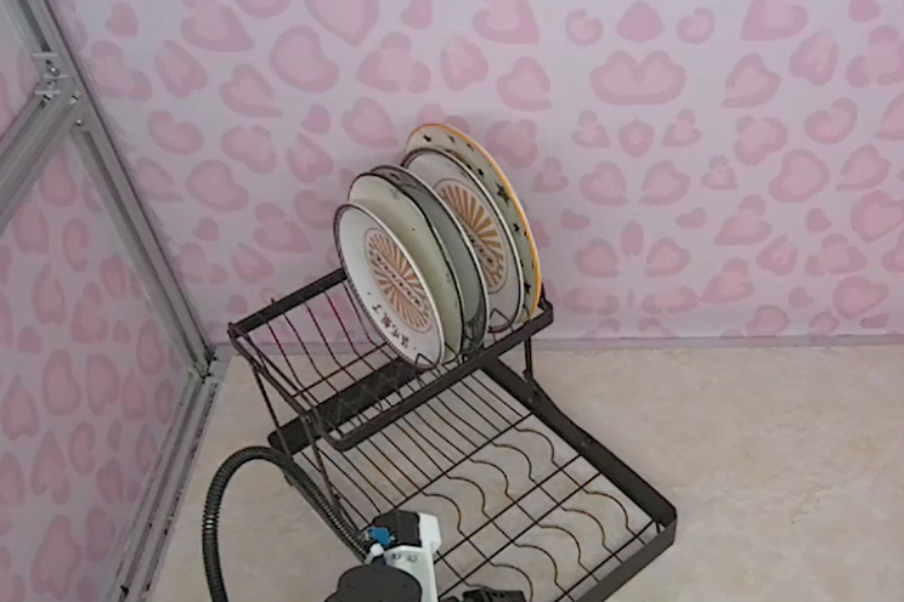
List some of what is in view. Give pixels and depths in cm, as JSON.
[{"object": "white plate brown rim", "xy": [377, 193], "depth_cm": 83.5}, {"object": "cream star cartoon plate", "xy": [422, 138], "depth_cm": 90.1}, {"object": "orange sunburst plate", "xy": [384, 285], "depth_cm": 95.9}, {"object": "white plate dark blue rim", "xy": [452, 232], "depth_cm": 82.3}]
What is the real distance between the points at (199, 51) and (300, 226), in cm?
22.9
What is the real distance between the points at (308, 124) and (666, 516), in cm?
59.0
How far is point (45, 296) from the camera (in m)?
0.951
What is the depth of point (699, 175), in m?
1.072
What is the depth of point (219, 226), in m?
1.115
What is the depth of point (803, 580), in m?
1.008
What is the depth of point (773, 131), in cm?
103.2
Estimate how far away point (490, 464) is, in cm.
108.3
